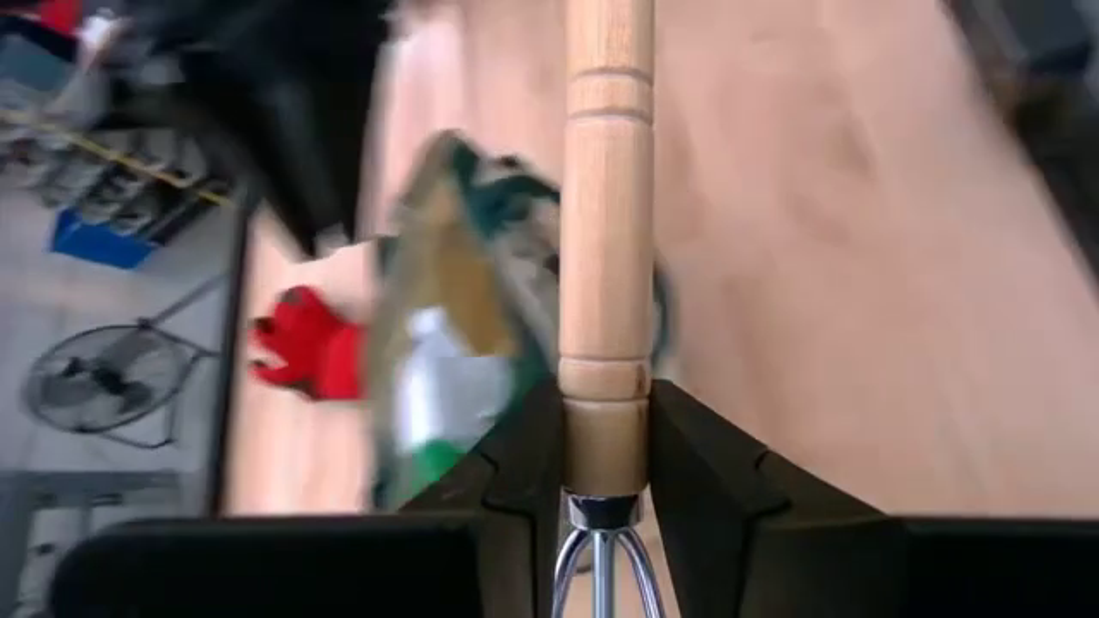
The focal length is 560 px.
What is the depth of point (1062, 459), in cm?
23.1
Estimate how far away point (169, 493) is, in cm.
247.9
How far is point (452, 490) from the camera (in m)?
0.065
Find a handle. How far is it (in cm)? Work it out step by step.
Location: (605, 369)
Opposite edges: (563, 246), (654, 248)
Size in pixels = √((654 - 563)² + (248 - 246)²) = 91 px
Physical size ≈ 1.7 cm
Depth = focal length · physical size / size in pixels = 560 · 1.7 / 91 = 10.5 cm
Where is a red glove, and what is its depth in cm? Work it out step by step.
Location: (311, 337)
Opposite edges: (308, 287), (308, 395)
Size in pixels = 395 - 287 = 108 px
Physical size ≈ 10.2 cm
Depth = focal length · physical size / size in pixels = 560 · 10.2 / 108 = 52.9 cm
